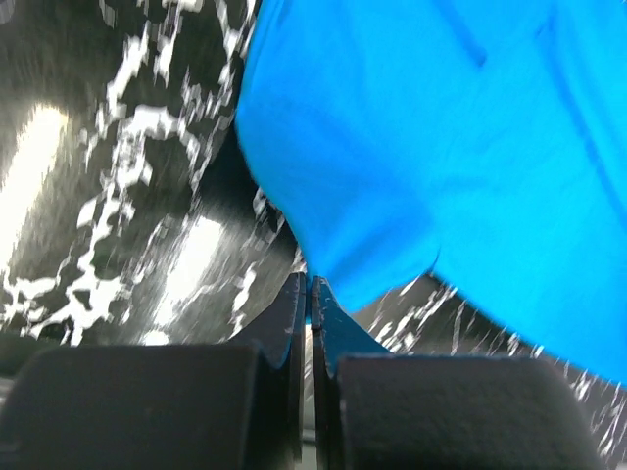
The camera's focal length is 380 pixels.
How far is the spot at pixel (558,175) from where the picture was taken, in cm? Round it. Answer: 39 cm
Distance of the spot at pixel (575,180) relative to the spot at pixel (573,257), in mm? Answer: 90 mm
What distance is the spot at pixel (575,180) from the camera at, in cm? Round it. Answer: 41 cm
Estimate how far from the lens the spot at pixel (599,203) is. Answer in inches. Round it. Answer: 17 in
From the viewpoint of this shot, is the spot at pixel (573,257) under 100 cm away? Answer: yes
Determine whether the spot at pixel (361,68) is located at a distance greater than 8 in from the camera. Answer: yes
